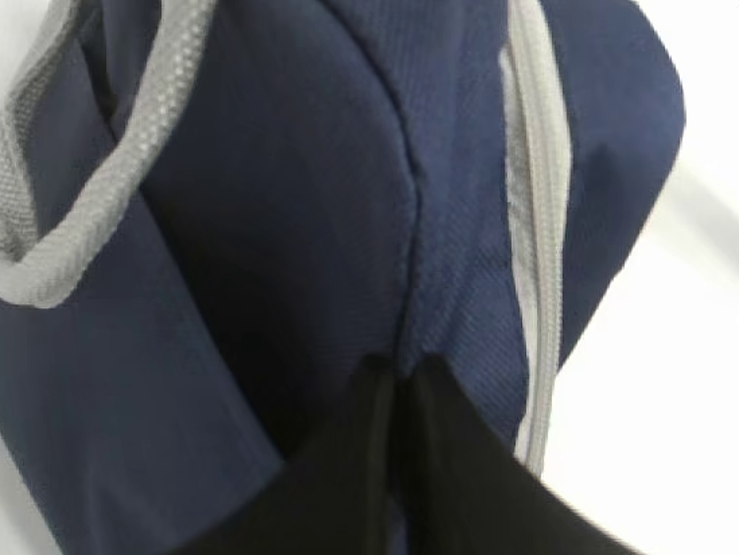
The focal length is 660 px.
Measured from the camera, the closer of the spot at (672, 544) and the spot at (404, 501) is the spot at (404, 501).
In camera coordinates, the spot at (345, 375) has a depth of 12.5 cm.
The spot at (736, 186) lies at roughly 49.6 cm from the camera.
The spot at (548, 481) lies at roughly 33.9 cm from the camera.
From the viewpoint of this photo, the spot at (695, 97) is 52.7 cm away.
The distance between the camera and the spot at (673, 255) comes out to 44.1 cm.
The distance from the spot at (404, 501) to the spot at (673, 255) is 38.9 cm.
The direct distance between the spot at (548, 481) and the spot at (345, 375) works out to 24.9 cm.
